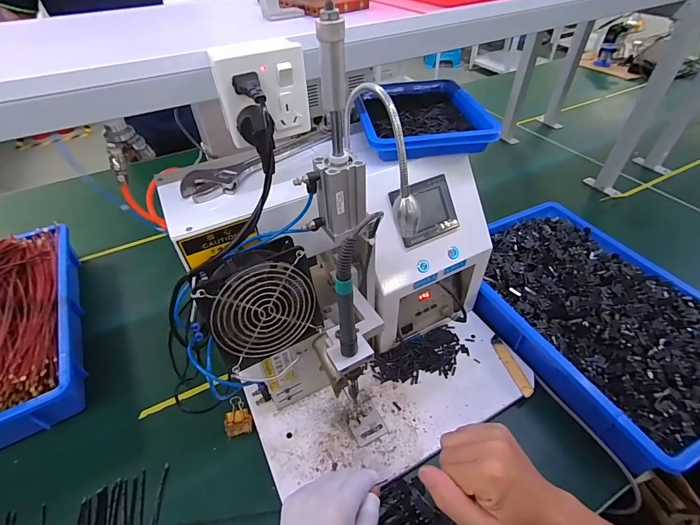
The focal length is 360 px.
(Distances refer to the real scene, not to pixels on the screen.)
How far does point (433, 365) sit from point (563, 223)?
1.317ft

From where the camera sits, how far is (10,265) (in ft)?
2.063

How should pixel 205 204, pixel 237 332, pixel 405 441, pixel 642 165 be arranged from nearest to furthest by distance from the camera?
pixel 237 332 < pixel 205 204 < pixel 405 441 < pixel 642 165

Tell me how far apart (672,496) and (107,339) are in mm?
1136

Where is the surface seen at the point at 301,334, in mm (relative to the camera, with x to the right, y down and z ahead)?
(-58, 85, 424)

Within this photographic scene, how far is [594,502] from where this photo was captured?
45.7 centimetres

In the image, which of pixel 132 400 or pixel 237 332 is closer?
pixel 237 332

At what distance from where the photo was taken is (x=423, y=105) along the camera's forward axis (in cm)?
56.4

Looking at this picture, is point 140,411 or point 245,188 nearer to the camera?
point 245,188

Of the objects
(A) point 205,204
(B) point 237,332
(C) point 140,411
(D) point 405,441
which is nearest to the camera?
(B) point 237,332

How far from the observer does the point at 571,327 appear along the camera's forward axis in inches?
21.67

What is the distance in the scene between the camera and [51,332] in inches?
21.64

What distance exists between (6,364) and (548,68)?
142.6cm

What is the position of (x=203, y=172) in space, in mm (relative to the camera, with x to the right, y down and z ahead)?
(-184, -113, 443)

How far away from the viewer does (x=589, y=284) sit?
1.915 feet

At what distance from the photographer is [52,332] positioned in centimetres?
55.0

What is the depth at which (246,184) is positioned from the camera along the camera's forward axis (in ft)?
1.442

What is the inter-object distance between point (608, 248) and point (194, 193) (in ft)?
2.252

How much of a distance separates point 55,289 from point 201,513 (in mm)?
461

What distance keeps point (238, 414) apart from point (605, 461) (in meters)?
0.491

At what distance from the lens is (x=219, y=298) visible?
1.167 ft

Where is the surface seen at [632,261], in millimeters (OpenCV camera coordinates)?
(482, -3, 613)

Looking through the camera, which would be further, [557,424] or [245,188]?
[557,424]
